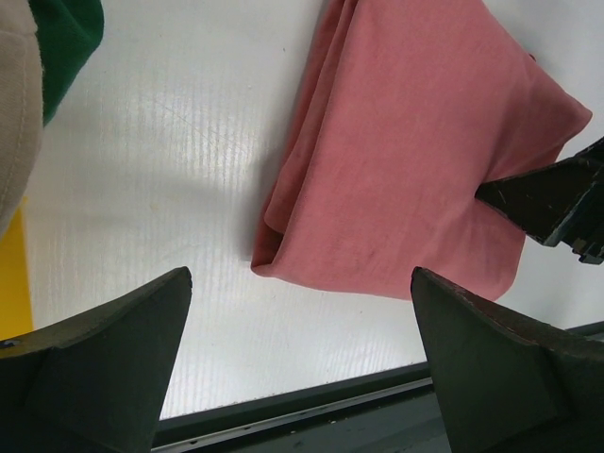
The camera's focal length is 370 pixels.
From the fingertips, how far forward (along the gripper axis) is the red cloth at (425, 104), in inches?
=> It's 5.5 in.
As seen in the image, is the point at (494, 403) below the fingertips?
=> Yes.
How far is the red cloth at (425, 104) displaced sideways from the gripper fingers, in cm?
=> Roughly 8.5 cm right.
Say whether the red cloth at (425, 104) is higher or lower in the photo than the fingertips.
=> In the photo, the red cloth at (425, 104) appears higher than the fingertips.
